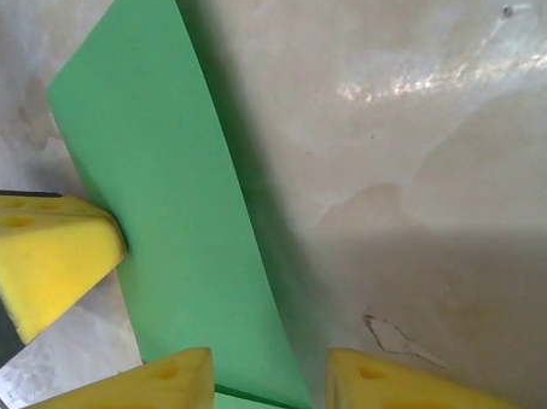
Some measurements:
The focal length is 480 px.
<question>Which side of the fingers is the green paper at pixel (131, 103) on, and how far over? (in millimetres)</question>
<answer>left by 36</answer>
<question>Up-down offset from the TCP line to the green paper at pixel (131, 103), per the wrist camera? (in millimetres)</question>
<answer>up by 39</answer>
